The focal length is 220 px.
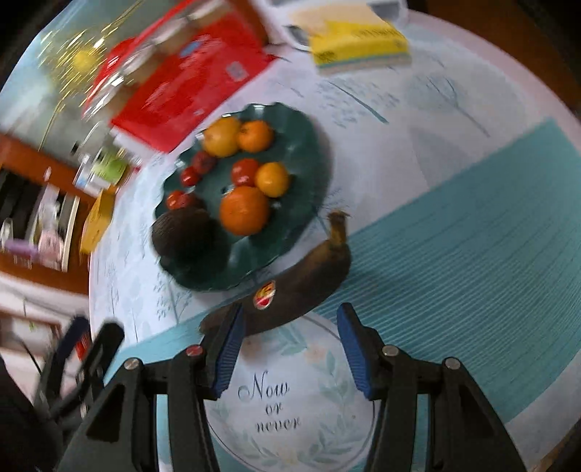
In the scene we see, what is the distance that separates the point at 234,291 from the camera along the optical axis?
21.3 centimetres

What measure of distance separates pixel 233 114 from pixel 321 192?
183mm

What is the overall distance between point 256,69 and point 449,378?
0.462 m

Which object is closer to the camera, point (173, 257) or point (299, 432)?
point (299, 432)

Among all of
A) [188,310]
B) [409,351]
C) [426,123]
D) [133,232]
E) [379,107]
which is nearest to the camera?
[409,351]

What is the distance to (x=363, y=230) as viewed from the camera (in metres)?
0.175

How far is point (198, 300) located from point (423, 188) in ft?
0.828

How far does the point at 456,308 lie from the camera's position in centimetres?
12.8

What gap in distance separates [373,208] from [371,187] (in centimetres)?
2.0

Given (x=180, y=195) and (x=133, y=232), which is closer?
(x=180, y=195)

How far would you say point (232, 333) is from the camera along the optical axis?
94 mm

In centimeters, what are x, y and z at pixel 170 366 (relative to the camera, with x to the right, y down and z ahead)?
(-4.5, 4.3, 6.5)

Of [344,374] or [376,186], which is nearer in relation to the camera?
[344,374]

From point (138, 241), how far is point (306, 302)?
1.113ft

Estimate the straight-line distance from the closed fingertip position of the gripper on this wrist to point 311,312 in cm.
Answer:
5.1

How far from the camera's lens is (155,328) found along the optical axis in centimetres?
25.6

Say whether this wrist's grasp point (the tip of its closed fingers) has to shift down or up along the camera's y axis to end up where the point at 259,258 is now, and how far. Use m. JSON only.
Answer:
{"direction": "up", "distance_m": 0.029}

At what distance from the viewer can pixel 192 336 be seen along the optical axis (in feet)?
0.731

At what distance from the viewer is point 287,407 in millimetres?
161

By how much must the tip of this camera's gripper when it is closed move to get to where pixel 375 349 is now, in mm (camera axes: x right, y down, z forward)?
(32, 3, -52)

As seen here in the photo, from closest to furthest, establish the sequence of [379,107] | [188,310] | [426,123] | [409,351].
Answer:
[409,351]
[426,123]
[379,107]
[188,310]

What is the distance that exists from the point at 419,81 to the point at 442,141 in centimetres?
10.9

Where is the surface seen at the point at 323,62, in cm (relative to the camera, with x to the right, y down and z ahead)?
(4.4, -25.3, 21.9)

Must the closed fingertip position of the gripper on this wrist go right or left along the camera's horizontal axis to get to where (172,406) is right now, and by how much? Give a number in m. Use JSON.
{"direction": "left", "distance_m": 0.036}

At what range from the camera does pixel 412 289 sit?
0.483ft

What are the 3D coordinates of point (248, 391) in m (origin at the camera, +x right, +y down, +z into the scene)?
(-0.042, 0.137, 0.179)

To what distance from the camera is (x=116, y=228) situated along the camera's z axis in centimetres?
40.4
